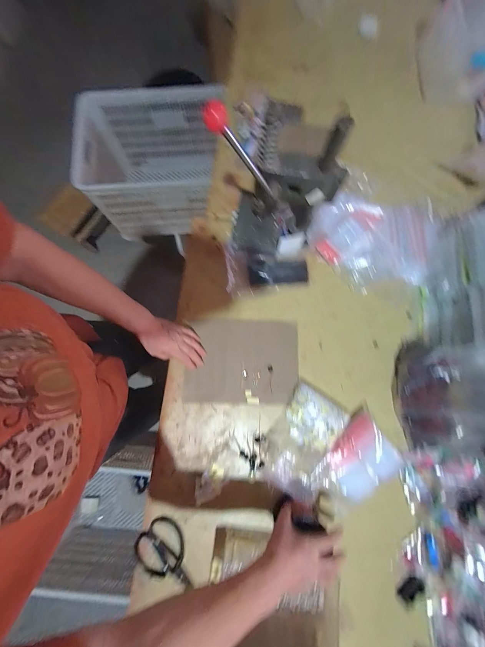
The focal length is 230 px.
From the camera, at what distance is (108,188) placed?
2.561 feet

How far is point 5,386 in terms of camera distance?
0.641 ft

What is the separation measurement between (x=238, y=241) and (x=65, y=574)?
51.01 inches

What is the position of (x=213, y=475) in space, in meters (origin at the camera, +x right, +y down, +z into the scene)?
(-0.066, 0.344, 0.511)

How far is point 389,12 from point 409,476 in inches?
52.81

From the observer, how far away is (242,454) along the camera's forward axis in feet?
1.730

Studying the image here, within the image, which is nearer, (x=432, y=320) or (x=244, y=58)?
(x=432, y=320)

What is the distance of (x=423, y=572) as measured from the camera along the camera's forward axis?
453 mm

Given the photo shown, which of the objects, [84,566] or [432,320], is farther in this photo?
[84,566]

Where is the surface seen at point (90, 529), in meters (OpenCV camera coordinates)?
(-0.707, 0.956, 1.047)

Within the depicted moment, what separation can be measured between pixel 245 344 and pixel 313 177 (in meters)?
0.390

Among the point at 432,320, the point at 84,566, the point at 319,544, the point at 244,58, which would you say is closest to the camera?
the point at 319,544

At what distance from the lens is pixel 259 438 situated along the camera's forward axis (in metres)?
0.535

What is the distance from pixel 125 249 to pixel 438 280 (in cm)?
156.9

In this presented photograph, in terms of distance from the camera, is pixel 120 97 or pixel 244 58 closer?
pixel 244 58

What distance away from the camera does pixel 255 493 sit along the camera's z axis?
0.511 m

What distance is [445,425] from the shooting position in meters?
0.465

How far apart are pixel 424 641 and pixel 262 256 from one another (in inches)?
33.98

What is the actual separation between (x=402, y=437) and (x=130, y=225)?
120.3cm

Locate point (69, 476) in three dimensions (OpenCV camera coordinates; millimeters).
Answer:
(-199, 176, 259)

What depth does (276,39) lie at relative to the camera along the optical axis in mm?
681

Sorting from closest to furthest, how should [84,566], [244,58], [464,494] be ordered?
1. [464,494]
2. [244,58]
3. [84,566]

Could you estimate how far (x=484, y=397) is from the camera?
39.5cm
